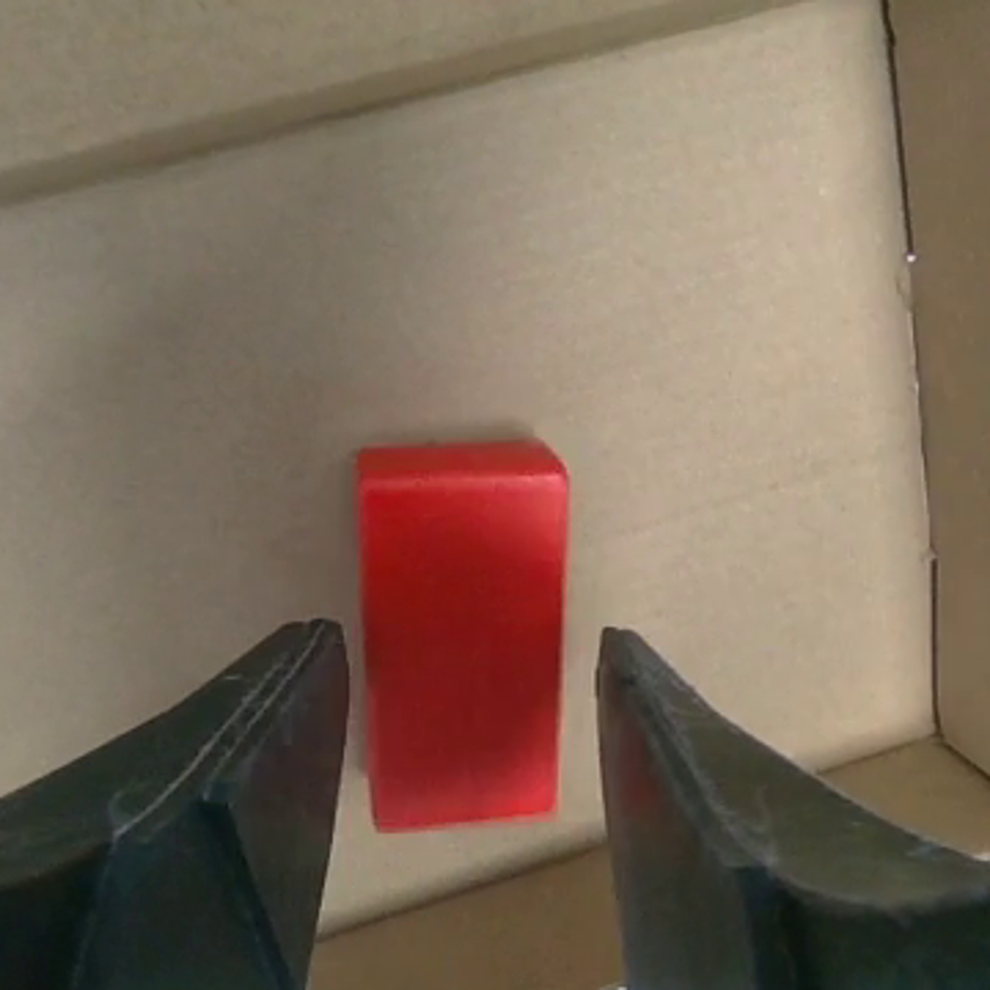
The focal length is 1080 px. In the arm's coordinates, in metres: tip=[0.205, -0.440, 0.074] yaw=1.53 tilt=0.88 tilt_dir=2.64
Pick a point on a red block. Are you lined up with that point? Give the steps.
Red block: at (463, 595)
Spot straight below the gripper: (455, 635)
Offset right in the picture: about 0.001 m
Offset up in the picture: about 0.006 m
Picture right, in the arm's axes = (cos(yaw), sin(yaw)) = (cos(1.53), sin(1.53)) = (0.041, 0.999)
Picture up, in the arm's axes = (-sin(yaw), cos(yaw)) = (-0.999, 0.041)
Move = offset right * picture right + offset up * picture up = 0.001 * (0.041, 0.999) + 0.006 * (-0.999, 0.041) = (-0.006, 0.001) m
Target = tip + move = (0.205, -0.440) + (-0.006, 0.001) = (0.199, -0.439) m
Distance to move = sqrt((-0.006)^2 + 0.001^2) = 0.006 m
Lined up (within 0.02 m)? 0.006 < 0.02, so yes
